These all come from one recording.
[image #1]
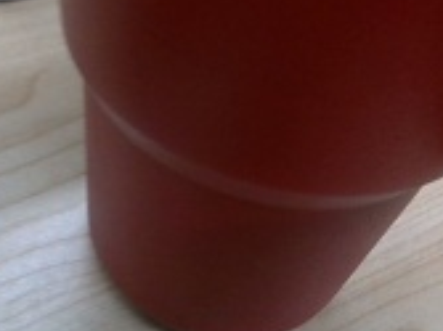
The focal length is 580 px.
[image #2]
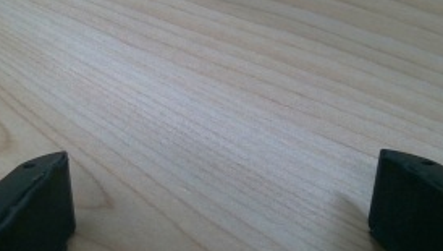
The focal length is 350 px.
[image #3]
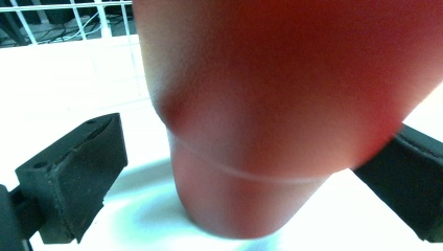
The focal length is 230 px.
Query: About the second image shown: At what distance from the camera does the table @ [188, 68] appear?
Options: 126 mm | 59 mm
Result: 126 mm
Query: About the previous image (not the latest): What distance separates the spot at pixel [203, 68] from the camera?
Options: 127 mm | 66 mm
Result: 127 mm
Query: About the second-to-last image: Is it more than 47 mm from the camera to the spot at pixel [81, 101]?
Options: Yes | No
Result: Yes
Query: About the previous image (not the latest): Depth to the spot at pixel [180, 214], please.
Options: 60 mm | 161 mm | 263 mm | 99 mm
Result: 99 mm
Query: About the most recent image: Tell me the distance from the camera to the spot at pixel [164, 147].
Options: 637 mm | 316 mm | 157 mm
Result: 157 mm
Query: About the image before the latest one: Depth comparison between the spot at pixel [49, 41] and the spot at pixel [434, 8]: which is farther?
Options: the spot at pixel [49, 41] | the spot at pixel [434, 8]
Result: the spot at pixel [434, 8]
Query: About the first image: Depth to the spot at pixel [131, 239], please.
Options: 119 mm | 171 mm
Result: 119 mm
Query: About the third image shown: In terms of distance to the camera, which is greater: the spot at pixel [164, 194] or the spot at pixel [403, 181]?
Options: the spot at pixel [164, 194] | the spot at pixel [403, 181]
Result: the spot at pixel [164, 194]
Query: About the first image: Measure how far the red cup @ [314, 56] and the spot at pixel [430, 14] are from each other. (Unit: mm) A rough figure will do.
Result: 14 mm
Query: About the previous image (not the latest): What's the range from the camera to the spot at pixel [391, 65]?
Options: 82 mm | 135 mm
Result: 135 mm
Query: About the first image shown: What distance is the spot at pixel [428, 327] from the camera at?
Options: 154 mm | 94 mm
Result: 154 mm
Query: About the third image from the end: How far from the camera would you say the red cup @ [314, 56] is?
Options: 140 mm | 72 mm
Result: 72 mm
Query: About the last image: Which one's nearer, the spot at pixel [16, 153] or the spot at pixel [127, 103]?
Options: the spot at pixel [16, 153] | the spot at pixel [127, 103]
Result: the spot at pixel [16, 153]
